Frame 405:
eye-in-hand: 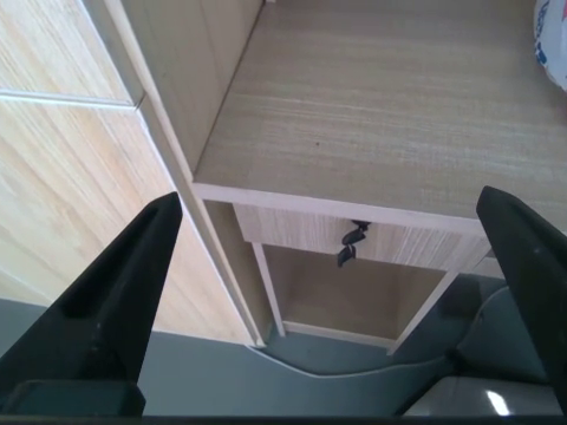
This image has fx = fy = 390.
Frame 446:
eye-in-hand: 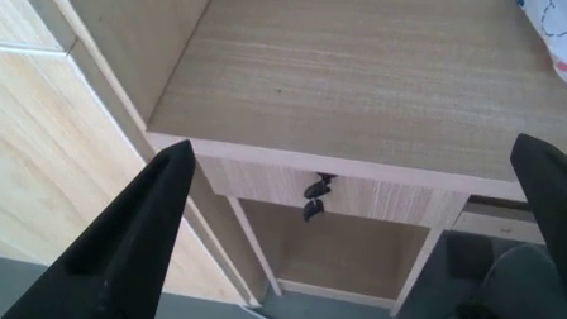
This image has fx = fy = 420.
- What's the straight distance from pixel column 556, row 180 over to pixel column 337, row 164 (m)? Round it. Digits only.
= 0.25
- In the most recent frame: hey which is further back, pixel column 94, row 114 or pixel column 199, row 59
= pixel column 199, row 59
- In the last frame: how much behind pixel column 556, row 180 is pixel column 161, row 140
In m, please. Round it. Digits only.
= 0.29
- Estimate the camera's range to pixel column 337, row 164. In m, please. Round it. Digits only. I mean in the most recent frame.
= 0.35
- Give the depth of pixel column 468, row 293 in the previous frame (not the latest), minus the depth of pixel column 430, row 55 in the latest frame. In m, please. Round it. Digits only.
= 0.56
